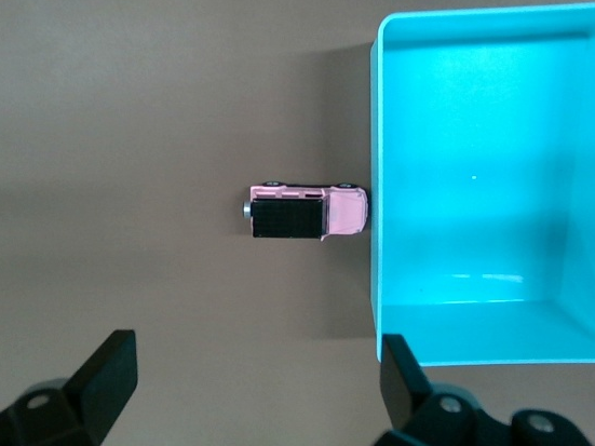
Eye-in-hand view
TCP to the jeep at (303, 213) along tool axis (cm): 26
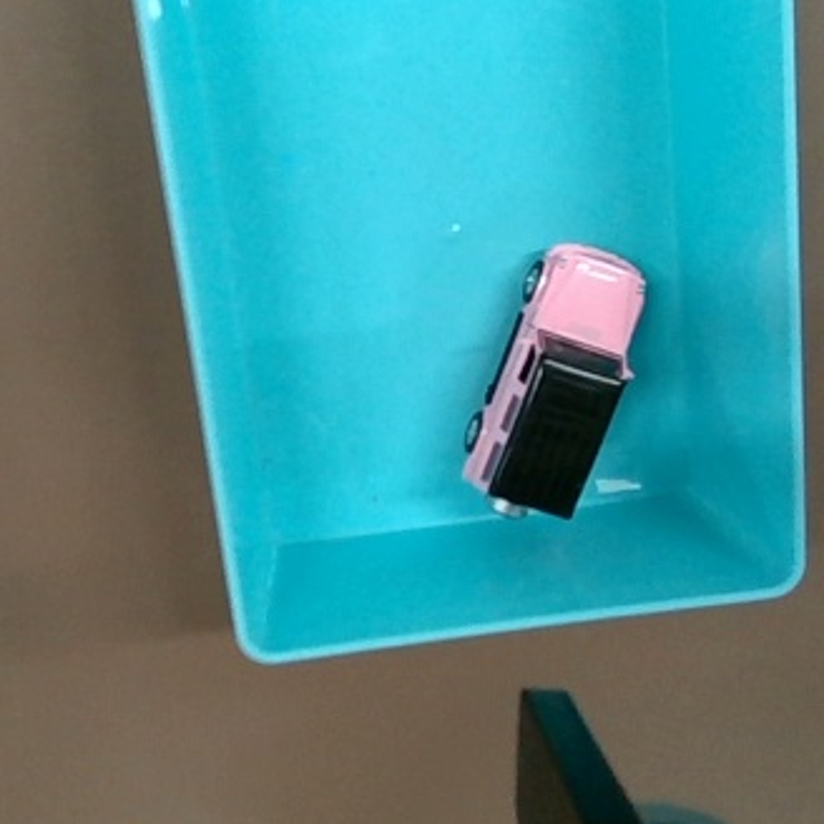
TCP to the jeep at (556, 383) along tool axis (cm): 28
